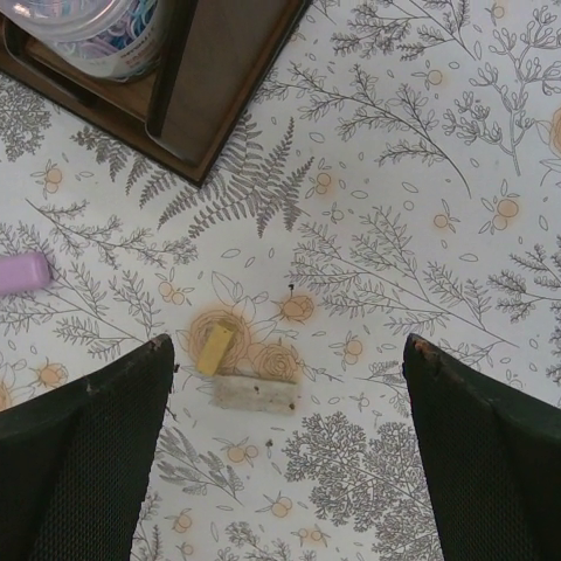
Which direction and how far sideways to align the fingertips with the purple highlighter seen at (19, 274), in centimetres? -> left 17.2 centimetres
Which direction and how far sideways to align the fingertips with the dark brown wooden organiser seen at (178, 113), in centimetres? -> left 5.2 centimetres
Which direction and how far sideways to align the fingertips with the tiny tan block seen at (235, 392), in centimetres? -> left 3.5 centimetres
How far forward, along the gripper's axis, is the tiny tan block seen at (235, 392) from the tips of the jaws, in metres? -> 0.055 metres
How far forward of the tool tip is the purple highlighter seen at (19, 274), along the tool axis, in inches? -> 4.3 inches
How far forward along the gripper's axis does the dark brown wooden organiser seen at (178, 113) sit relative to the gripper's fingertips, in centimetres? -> 11.7 centimetres
